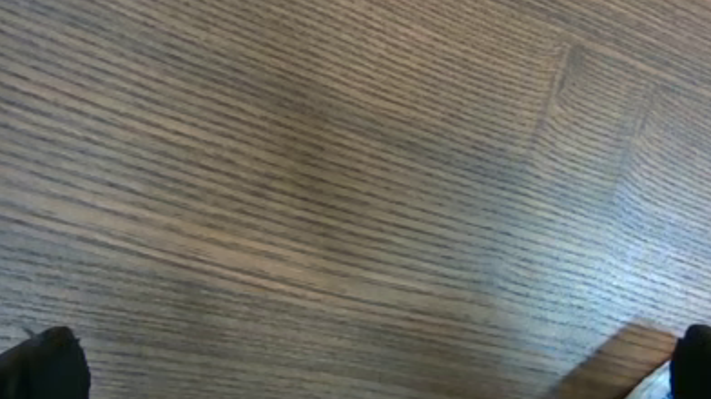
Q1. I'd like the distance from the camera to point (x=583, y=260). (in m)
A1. 0.194 m

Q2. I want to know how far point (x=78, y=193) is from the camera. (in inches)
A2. 5.8 in

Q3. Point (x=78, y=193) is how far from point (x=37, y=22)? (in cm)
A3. 4.2 cm

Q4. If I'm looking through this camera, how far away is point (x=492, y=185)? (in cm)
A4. 18.0 cm

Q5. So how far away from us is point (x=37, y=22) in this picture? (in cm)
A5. 13.9 cm

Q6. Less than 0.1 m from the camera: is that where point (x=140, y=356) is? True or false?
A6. false

